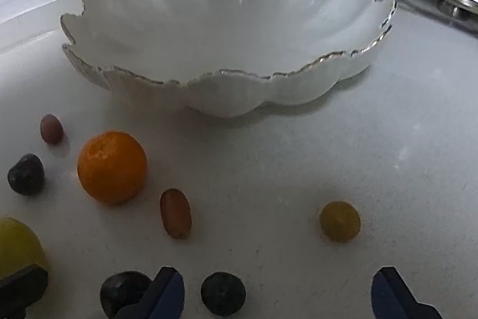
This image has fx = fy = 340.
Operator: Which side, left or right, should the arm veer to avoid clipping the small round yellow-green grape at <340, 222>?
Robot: left
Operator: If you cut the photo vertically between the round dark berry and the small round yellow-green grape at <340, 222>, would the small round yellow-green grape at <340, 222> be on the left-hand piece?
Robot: no
